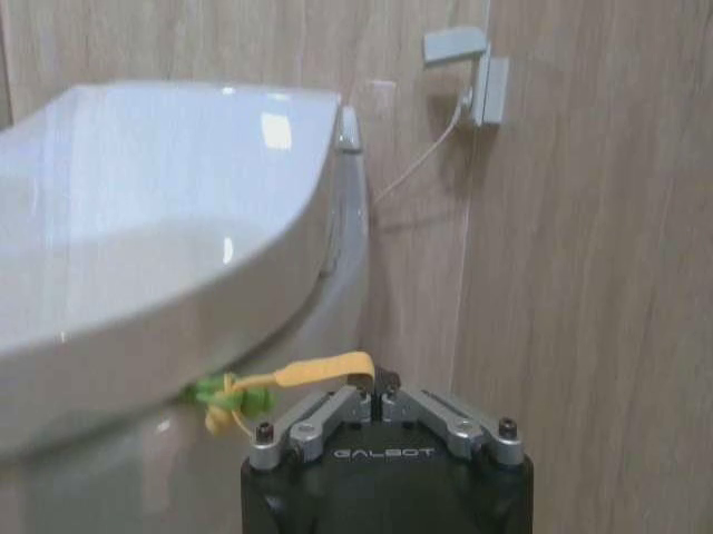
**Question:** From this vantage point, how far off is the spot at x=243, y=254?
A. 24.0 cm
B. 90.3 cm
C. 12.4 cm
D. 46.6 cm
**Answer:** A

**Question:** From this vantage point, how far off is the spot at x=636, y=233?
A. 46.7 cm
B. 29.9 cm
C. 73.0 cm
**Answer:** B

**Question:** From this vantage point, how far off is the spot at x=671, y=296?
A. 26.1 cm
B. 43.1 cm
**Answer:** A

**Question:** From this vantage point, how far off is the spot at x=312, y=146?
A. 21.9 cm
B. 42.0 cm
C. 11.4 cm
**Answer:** B

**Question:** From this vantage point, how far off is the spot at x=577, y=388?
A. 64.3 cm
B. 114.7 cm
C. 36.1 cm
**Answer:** C

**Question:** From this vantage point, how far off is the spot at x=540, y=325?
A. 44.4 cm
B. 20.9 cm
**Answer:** A

